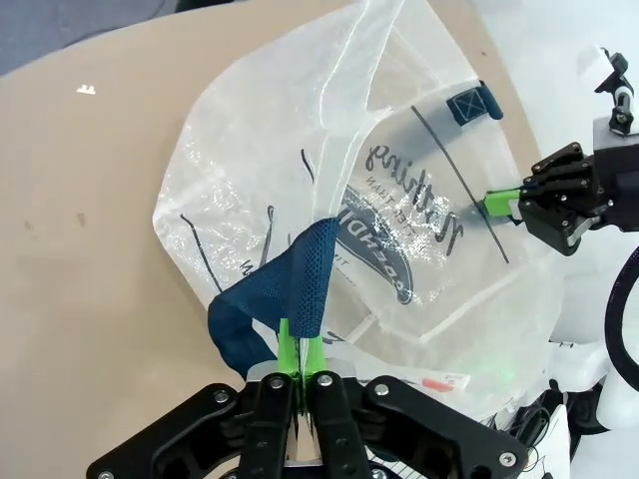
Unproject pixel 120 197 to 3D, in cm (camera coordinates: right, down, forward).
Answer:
(-21.4, -6.4, 32.9)

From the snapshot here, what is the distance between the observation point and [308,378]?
0.384ft

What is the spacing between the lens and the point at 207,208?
323 millimetres

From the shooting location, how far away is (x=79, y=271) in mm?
304

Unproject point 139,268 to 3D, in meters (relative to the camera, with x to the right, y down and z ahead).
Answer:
(-0.192, 0.011, 0.335)

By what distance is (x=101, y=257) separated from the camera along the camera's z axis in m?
0.317

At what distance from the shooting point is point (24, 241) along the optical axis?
0.275m

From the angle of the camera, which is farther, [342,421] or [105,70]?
[105,70]

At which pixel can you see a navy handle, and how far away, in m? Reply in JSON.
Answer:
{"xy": [301, 280], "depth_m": 0.131}

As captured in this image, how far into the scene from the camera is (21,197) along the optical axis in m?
0.274

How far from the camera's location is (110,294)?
319 millimetres

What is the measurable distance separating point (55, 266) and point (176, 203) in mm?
146

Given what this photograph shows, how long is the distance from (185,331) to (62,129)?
0.856ft

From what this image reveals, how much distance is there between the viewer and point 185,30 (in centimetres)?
36.5

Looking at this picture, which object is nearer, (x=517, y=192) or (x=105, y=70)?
(x=517, y=192)

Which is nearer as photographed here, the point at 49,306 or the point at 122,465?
the point at 122,465

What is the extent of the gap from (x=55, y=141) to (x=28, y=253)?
122 millimetres

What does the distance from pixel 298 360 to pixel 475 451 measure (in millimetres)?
69
